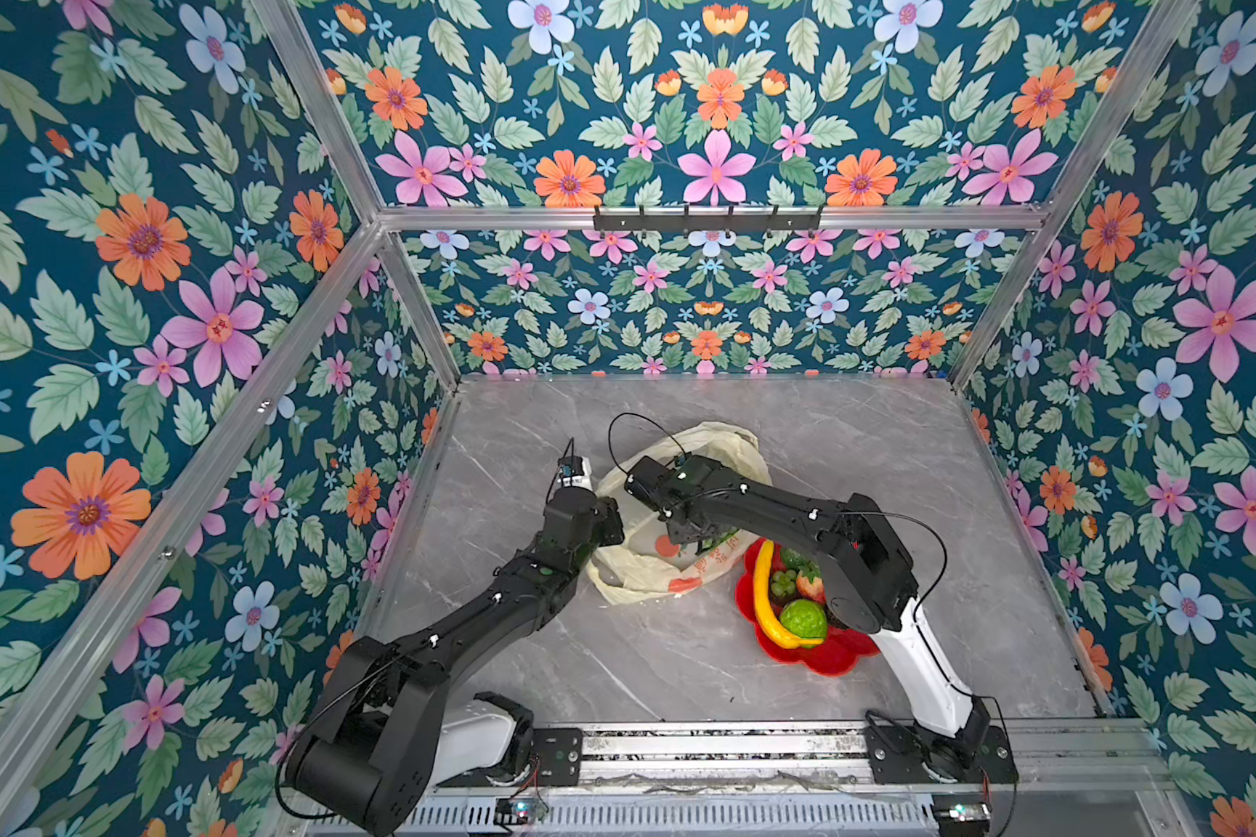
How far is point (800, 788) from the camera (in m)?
0.733
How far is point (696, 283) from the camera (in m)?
1.078
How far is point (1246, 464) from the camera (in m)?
0.646
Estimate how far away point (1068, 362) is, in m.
0.937
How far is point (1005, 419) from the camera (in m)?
1.114
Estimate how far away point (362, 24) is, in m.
0.736
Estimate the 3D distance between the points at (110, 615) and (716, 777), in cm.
70.8
